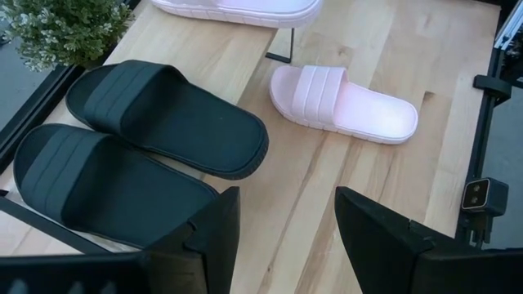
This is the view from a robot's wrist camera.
1. Tell me the width of the strap at x=320, y=81 in the real world.
0.068 m
2. How far does the resting pink slide at x=320, y=101 lie from the point of view of this shot?
0.415 m
3. What's the camera's distance to the plant at x=68, y=29?
0.359 m
